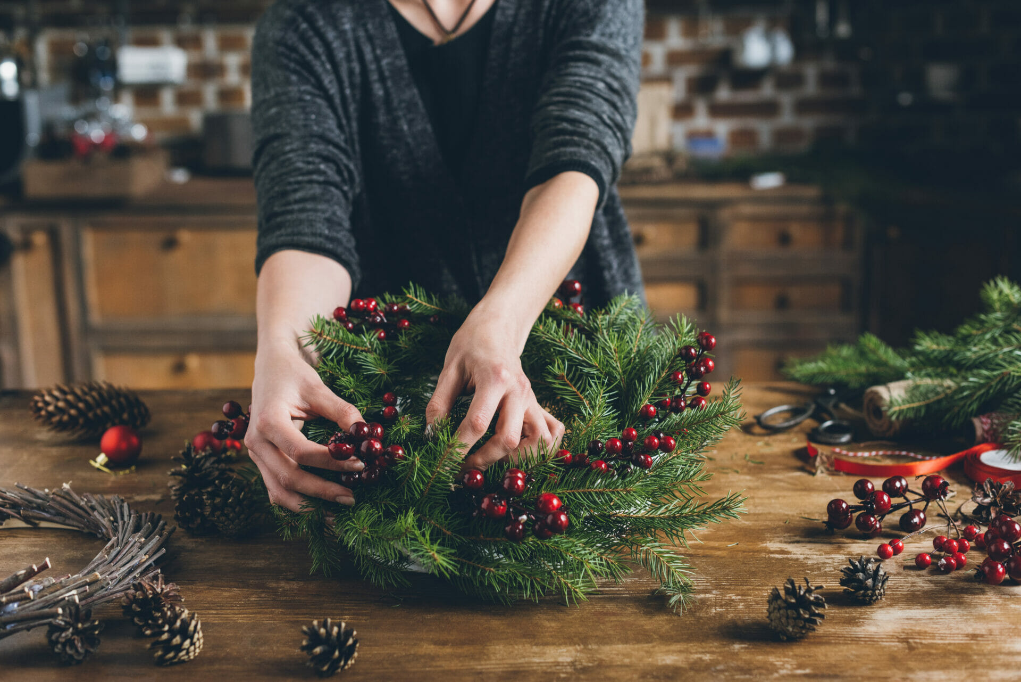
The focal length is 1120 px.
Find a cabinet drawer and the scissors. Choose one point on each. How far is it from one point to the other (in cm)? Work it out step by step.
Cabinet drawer: pixel (167, 271), depth ≈ 243.1 cm
Scissors: pixel (808, 411), depth ≈ 115.7 cm
Difference across the image ≈ 107.5 cm
Depth difference = 243.1 - 115.7 = 127.4 cm
Straight-line distance = √(difference across the image² + depth difference²) = √(107.5² + 127.4²) = 166.7 cm
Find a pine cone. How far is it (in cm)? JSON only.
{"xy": [89, 408], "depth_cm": 115.1}
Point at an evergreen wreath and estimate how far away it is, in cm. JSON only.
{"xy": [577, 393], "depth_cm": 93.0}
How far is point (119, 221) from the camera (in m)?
2.40
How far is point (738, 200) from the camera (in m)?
2.37
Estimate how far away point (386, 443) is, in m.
0.87
